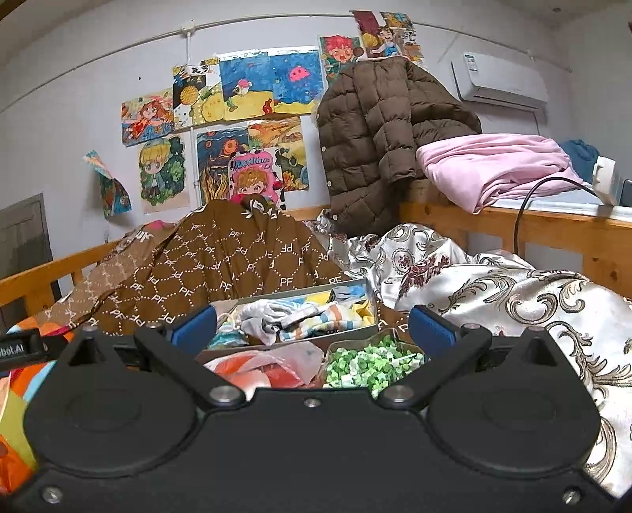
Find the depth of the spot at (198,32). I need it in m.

About 1.40 m.

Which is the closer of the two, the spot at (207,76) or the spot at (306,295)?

The spot at (306,295).

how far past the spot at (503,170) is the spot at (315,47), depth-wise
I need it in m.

About 0.89 m.

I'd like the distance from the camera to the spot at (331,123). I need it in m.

About 1.31 m.

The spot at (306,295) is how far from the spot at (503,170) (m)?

About 0.61 m.

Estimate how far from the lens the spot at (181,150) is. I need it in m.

About 1.46 m.

